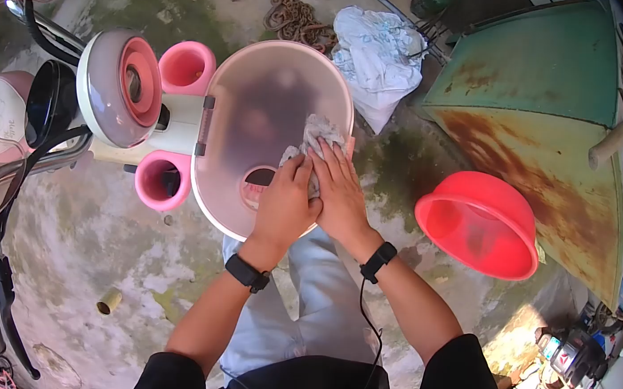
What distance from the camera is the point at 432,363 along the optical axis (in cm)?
28.8

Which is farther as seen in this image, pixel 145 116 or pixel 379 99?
pixel 379 99

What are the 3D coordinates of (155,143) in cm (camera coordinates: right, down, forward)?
(-27.3, -9.8, 42.8)

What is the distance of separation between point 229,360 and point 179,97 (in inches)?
21.29

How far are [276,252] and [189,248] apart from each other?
1.003 metres

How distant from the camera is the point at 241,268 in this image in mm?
331

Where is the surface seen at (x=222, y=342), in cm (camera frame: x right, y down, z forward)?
(-11.3, 19.6, 31.1)

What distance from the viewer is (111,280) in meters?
1.168

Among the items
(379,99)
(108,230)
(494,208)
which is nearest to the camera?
(494,208)

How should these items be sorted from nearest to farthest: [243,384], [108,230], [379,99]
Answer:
[243,384]
[379,99]
[108,230]

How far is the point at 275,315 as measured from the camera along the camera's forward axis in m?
0.577

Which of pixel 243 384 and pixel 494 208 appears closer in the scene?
pixel 243 384

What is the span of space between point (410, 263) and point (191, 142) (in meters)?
1.298

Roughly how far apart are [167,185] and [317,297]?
1.440 ft

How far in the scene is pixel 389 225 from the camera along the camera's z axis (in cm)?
130.4

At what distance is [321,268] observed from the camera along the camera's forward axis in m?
0.729

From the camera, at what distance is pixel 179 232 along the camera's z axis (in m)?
1.164

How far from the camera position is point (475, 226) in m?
1.237

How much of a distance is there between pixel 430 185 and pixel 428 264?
0.454 m

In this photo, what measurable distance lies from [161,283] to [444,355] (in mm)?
1354

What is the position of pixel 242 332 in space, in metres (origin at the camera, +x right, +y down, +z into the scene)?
(-0.141, 0.296, 0.520)

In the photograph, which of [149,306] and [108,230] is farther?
[149,306]

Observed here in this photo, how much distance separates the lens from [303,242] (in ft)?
3.144
